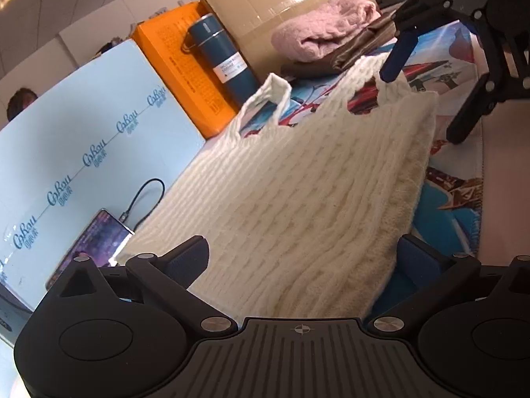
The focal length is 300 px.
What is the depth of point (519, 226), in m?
0.119
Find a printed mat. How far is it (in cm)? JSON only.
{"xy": [452, 210], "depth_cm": 15.5}
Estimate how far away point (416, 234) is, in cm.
15.7
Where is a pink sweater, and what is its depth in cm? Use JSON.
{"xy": [322, 28], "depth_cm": 47.7}
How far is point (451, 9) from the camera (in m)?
0.196
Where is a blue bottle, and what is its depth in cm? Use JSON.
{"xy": [219, 59], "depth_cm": 56.1}
